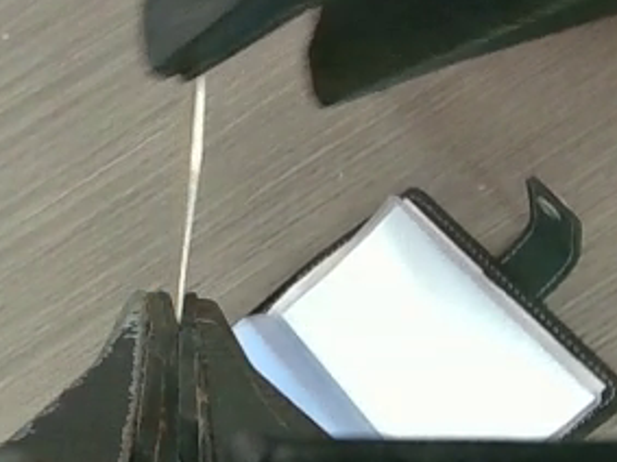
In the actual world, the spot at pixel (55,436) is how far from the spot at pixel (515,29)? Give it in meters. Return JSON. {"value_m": 0.088}
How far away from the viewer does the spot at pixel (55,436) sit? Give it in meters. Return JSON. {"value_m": 0.085}
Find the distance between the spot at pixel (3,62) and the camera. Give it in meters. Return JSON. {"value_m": 0.400}
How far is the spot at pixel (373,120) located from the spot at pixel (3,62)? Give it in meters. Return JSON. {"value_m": 0.185}
